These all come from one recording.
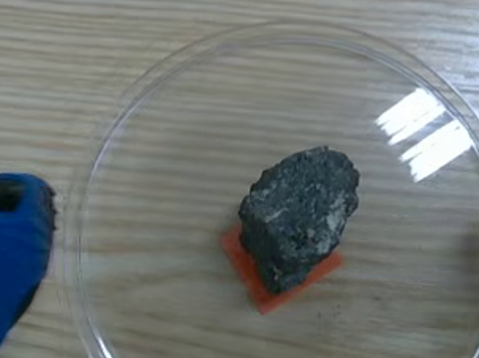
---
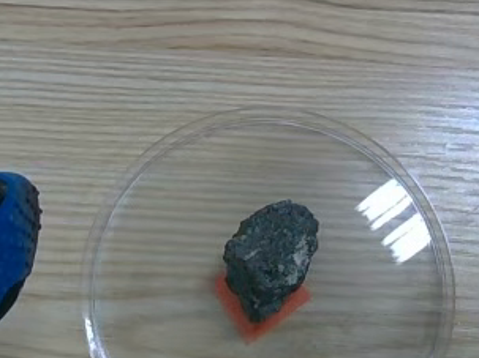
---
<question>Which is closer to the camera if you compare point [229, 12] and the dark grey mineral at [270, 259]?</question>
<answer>dark grey mineral at [270, 259]</answer>
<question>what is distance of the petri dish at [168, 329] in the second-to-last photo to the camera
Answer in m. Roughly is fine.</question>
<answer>0.14</answer>
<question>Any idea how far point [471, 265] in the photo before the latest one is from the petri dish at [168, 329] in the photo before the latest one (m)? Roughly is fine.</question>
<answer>0.07</answer>
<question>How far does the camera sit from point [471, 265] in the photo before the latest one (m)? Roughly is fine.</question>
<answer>0.13</answer>
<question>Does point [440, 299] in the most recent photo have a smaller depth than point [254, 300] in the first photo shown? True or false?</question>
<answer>False</answer>
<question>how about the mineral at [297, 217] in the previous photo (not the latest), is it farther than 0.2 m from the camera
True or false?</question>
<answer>False</answer>
